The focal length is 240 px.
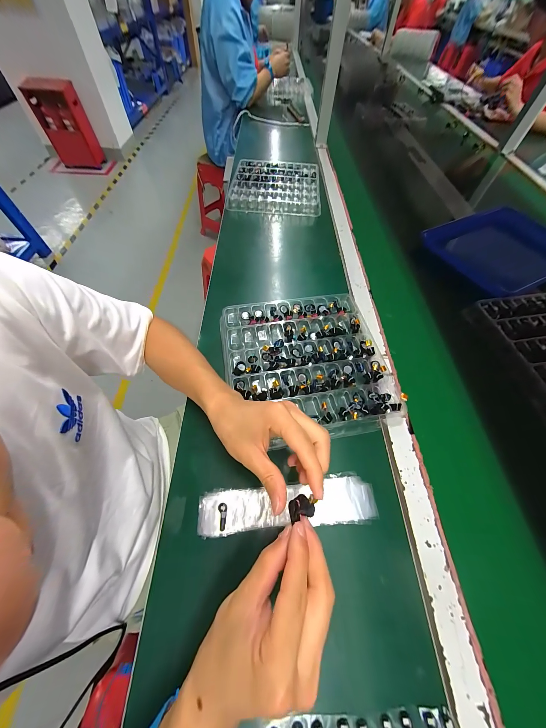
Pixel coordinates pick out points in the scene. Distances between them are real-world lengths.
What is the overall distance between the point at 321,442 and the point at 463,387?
0.478m

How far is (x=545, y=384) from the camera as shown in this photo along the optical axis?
0.381 m

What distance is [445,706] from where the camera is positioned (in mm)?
222

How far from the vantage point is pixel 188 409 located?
34.0 cm

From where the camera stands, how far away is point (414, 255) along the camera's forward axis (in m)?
0.640

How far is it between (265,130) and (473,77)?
47.42 inches

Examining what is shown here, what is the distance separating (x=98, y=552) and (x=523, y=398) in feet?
2.500

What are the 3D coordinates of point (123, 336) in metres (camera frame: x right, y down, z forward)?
(-0.208, -0.038, 0.336)

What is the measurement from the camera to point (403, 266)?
0.679 meters

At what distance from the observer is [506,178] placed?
1.050 m

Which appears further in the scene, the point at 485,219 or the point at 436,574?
the point at 485,219

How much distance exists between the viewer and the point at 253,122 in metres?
1.077

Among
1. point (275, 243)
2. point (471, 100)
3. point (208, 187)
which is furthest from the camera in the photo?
point (208, 187)

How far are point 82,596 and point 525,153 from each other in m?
2.155

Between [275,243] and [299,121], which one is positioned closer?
[275,243]

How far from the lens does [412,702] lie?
0.225 meters

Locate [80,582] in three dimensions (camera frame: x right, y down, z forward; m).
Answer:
(-0.239, 0.272, 0.301)

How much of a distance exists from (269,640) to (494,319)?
0.577 meters

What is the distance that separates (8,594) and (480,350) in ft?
2.387

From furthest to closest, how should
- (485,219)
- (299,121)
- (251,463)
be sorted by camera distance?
(299,121), (485,219), (251,463)

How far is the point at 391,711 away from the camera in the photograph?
22.2 cm

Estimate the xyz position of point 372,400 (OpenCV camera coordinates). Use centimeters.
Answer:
(14.9, 5.5, 36.5)

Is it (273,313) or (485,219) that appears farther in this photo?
(485,219)
